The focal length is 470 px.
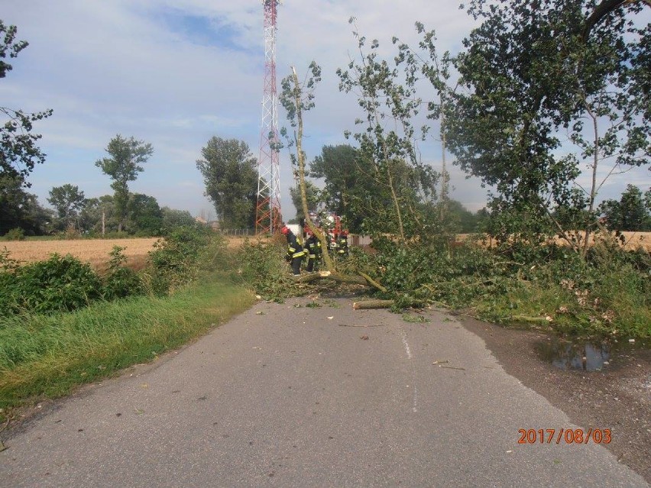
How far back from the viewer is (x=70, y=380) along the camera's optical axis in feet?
16.8

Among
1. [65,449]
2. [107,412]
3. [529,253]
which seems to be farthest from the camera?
[529,253]

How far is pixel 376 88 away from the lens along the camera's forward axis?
1155 centimetres

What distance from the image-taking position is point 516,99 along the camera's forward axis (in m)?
11.2

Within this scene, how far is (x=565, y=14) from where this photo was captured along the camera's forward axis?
10.9 meters

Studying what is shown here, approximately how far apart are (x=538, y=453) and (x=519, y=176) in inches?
328

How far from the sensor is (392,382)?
16.8ft

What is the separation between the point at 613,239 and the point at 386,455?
8.98 m

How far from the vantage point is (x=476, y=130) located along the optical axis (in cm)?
1142

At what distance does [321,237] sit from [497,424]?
8280 mm

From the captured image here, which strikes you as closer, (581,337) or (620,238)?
(581,337)

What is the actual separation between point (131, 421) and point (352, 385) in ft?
7.27

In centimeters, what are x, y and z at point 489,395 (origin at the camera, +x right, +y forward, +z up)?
(168, 478, -155)

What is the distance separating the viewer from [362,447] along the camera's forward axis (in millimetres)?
3656

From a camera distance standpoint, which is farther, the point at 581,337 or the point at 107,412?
the point at 581,337

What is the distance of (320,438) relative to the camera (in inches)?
150

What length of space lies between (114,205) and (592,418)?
66617mm

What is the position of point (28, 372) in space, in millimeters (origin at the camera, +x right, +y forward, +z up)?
(-3325, 5223, -1438)

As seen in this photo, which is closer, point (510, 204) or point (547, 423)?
point (547, 423)

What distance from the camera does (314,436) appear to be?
385cm

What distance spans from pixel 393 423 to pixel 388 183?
27.1 ft

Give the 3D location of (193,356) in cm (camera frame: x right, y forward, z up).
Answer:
(-177, 625, -150)

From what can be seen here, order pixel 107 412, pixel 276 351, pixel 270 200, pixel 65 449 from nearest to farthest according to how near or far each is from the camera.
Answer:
pixel 65 449, pixel 107 412, pixel 276 351, pixel 270 200
